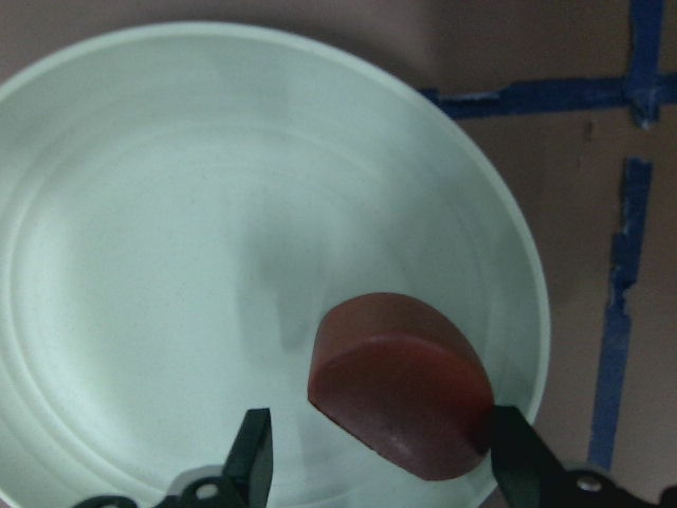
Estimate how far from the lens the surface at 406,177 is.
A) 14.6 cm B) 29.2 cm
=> A)
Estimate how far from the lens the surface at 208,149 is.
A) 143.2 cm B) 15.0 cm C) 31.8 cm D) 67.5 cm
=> B)
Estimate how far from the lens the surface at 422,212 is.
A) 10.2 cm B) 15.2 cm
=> B)
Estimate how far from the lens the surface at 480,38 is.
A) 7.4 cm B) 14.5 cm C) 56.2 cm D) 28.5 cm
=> B)
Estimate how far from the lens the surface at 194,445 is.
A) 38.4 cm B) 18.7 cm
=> B)
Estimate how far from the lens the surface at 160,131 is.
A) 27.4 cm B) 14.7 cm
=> B)
